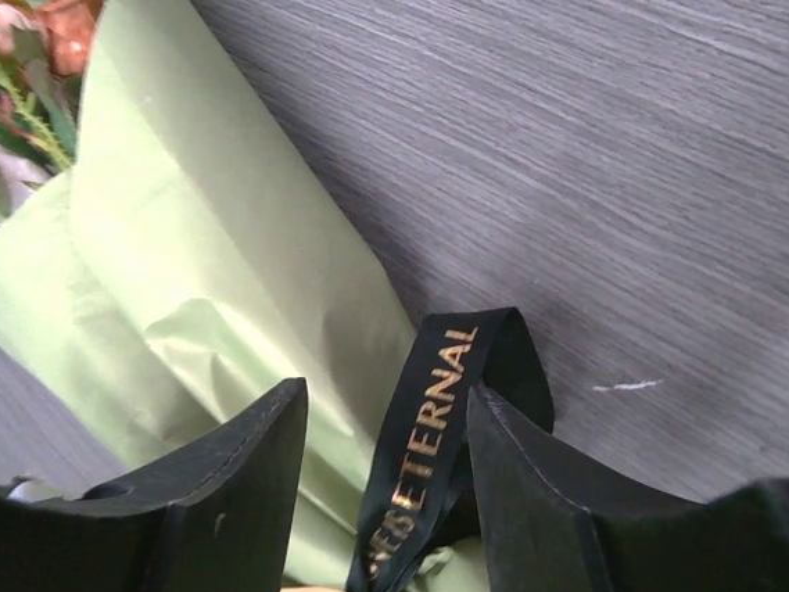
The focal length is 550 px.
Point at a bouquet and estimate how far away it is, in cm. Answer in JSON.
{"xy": [153, 253], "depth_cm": 18.7}
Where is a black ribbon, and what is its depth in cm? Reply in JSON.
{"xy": [418, 479], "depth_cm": 16.2}
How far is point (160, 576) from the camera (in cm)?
5.8
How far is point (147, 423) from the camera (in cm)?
20.8
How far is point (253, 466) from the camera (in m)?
0.094
